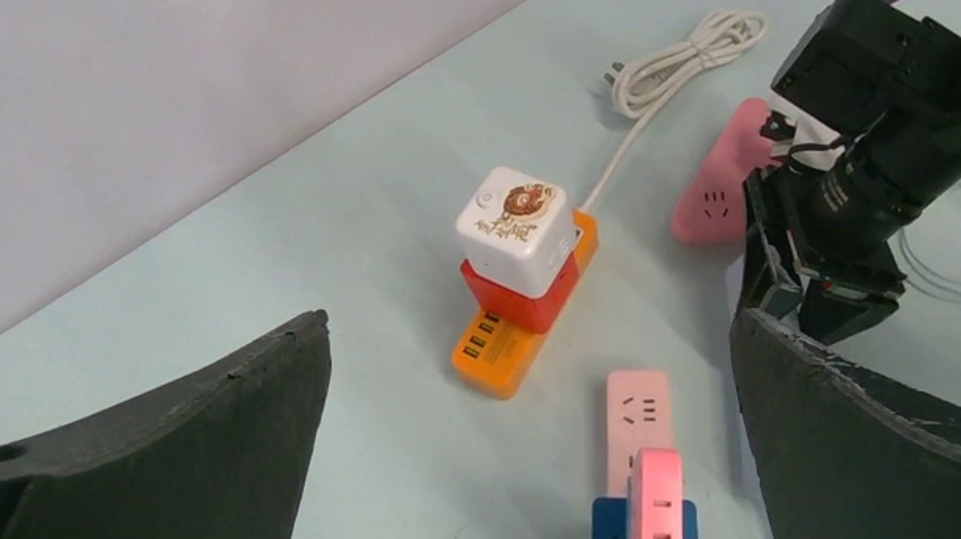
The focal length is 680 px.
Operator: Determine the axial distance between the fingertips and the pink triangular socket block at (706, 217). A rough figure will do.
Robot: 11 inches
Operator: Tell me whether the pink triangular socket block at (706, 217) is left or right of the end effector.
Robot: right
